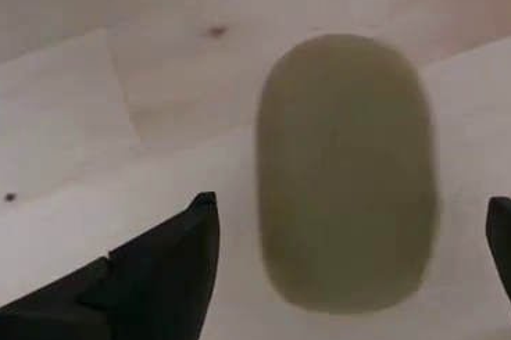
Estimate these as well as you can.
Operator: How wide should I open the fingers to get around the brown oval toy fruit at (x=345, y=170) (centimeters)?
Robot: 5.9 cm
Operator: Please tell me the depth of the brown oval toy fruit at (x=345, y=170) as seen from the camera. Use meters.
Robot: 0.145 m
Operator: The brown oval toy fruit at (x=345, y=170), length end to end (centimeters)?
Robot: 9.1 cm
